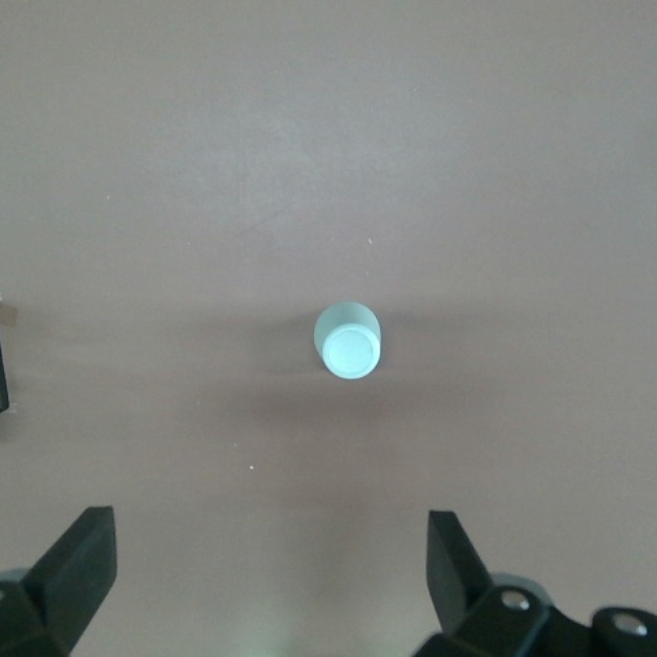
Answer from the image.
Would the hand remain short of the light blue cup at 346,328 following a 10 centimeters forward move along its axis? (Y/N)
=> Y
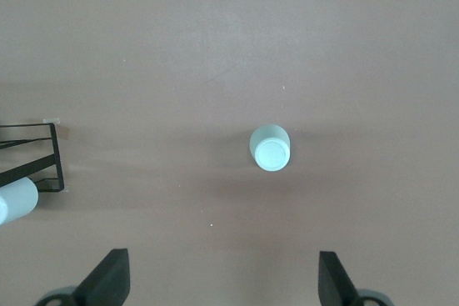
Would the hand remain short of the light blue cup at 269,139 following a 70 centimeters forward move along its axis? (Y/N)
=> N
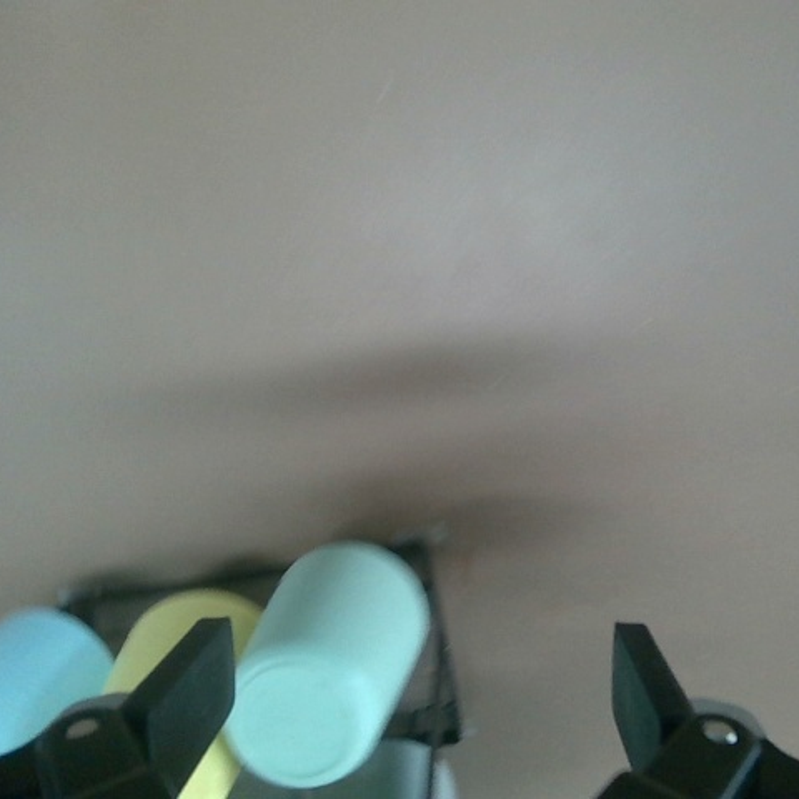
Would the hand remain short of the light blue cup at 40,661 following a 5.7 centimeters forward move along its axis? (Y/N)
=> Y
